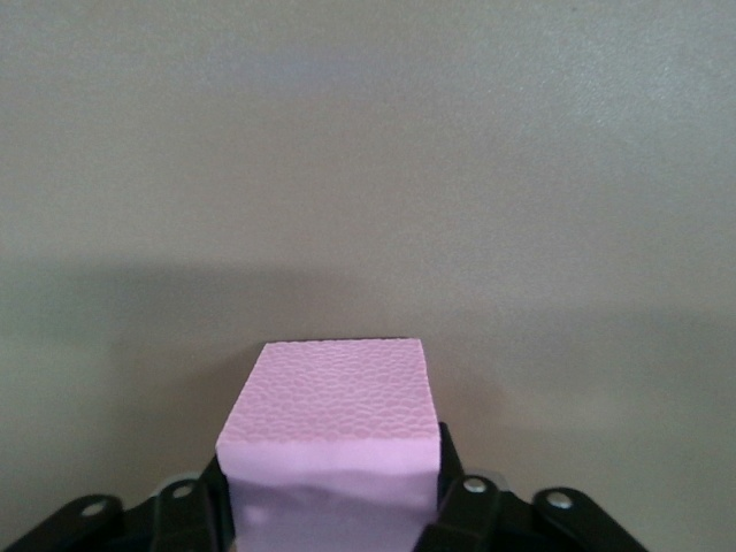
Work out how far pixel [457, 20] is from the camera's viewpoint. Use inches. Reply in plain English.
Depth: 6.3 in.

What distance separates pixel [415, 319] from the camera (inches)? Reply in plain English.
Close to 7.3 in.

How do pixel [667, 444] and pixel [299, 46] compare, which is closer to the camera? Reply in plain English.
Pixel [299, 46], it seems.

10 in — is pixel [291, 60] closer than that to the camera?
yes

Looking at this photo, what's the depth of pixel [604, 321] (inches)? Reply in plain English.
Looks like 7.2 in.

